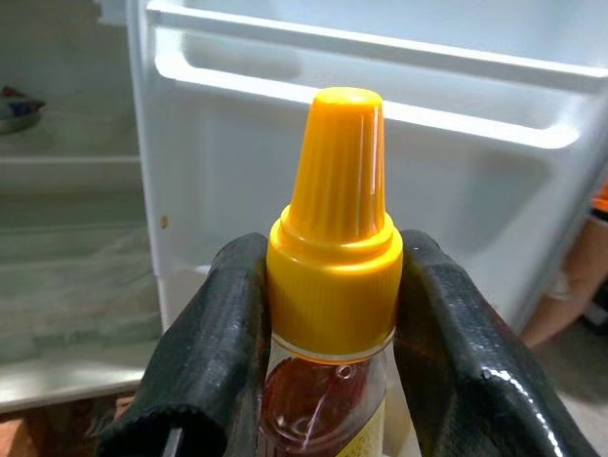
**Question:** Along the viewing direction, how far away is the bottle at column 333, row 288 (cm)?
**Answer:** 7.2 centimetres

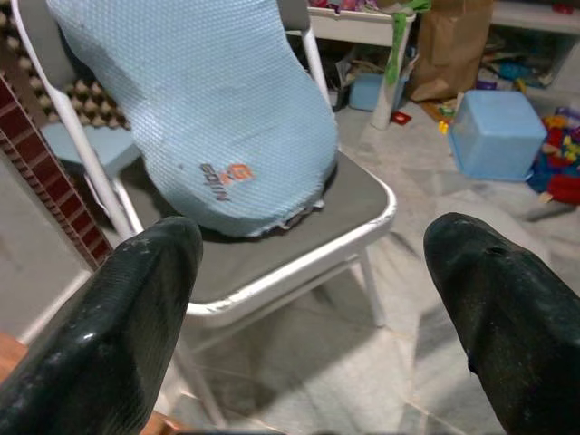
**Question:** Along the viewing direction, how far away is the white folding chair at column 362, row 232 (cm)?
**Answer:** 56.1 centimetres

